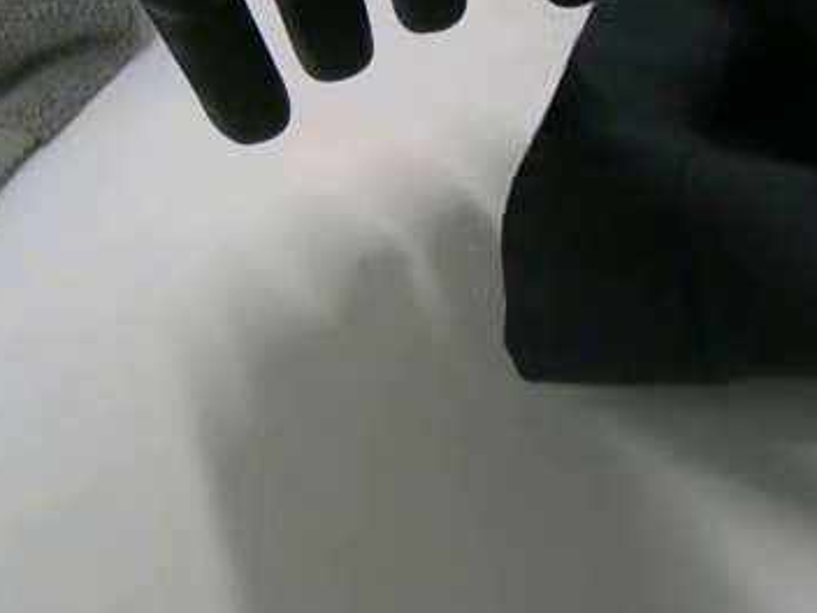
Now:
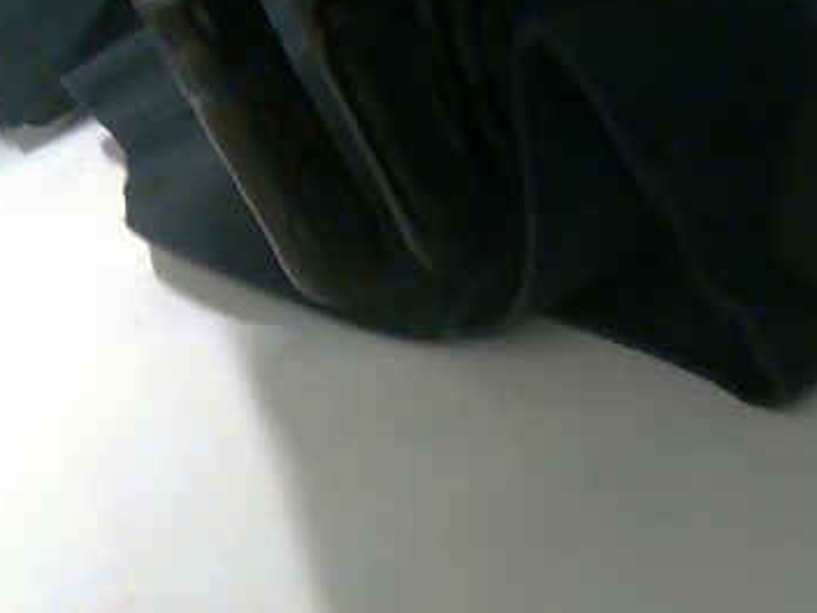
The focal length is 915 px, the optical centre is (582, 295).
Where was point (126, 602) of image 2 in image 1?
out of view
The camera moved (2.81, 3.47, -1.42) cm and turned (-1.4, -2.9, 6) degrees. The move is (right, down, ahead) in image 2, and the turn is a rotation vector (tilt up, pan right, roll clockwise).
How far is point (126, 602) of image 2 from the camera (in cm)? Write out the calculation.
Same point in image 1: out of view, so can't triangulate
Estimated depth ≈ 13.2 cm
